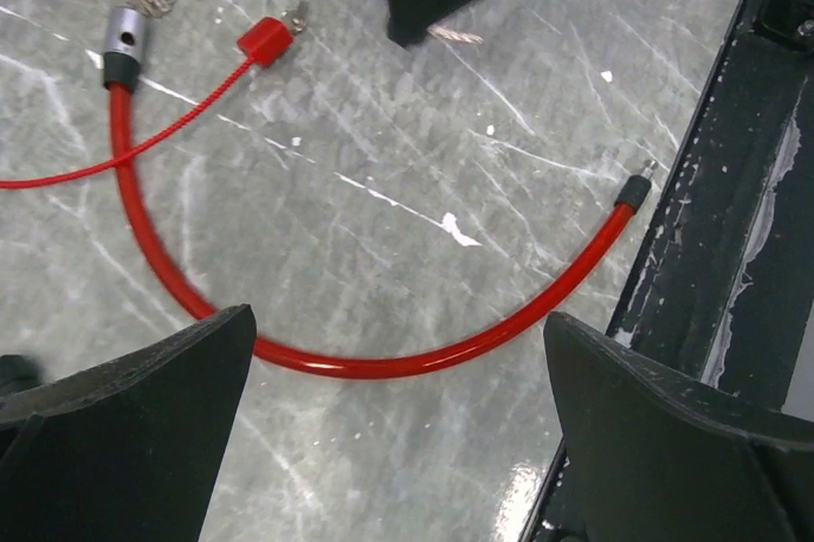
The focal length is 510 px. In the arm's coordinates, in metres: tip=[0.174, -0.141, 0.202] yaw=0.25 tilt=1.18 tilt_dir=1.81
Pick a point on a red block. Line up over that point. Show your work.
Red block: pixel (266, 39)
Going straight down, the gripper lands at: (400, 371)
Gap right in the image ≈ -0.099 m
Gap up in the image ≈ 0.227 m
Image right, in the arm's axes = (cos(yaw), sin(yaw)) = (cos(0.25), sin(0.25)) = (0.969, 0.247)
Image up, in the arm's axes = (-sin(yaw), cos(yaw)) = (-0.247, 0.969)
Move = gap right * image right + gap up * image up = -0.099 * (0.969, 0.247) + 0.227 * (-0.247, 0.969) = (-0.152, 0.196) m
Goal = tip + move = (0.174, -0.141) + (-0.152, 0.196) = (0.022, 0.055) m
Length of the move = sqrt((-0.152)^2 + 0.196^2) = 0.248 m
Lined up before the move (within 0.02 m)? 0.248 >= 0.02, so no
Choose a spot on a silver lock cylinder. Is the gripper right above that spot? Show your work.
Silver lock cylinder: pixel (122, 31)
Going straight down, the gripper lands at: (400, 371)
Gap right in the image ≈ -0.203 m
Gap up in the image ≈ 0.231 m
Image right, in the arm's axes = (cos(yaw), sin(yaw)) = (cos(0.25), sin(0.25)) = (0.969, 0.247)
Image up, in the arm's axes = (-sin(yaw), cos(yaw)) = (-0.247, 0.969)
Move = gap right * image right + gap up * image up = -0.203 * (0.969, 0.247) + 0.231 * (-0.247, 0.969) = (-0.254, 0.174) m
Goal = tip + move = (0.174, -0.141) + (-0.254, 0.174) = (-0.080, 0.033) m
Length of the move = sqrt((-0.254)^2 + 0.174^2) = 0.308 m
Lined up (within 0.02 m)? 0.308 >= 0.02, so no
